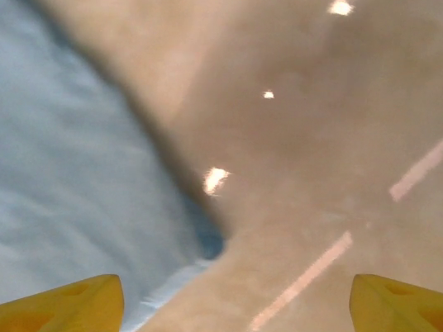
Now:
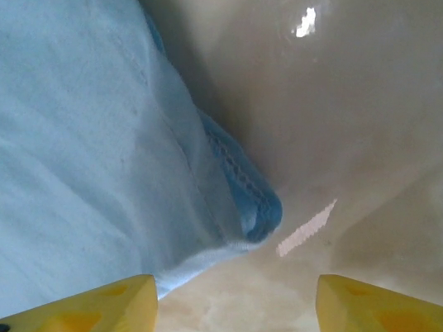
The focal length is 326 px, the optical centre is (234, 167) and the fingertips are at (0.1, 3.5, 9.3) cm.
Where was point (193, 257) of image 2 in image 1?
[173, 275]
